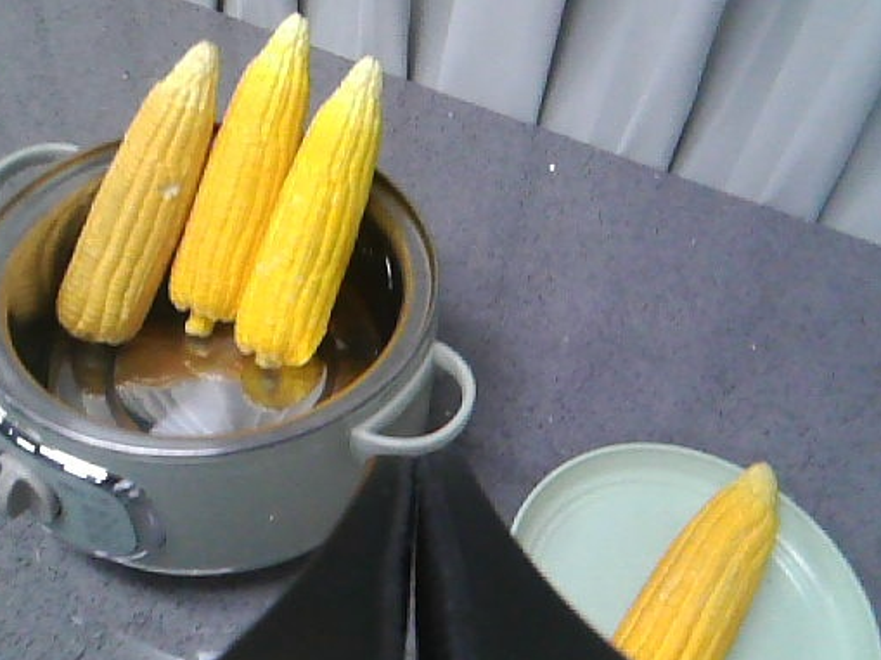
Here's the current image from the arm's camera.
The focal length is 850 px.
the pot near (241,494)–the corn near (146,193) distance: 18 cm.
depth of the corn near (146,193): 46 cm.
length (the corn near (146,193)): 18 cm.
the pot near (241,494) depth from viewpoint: 39 cm.
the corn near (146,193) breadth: 4 cm.
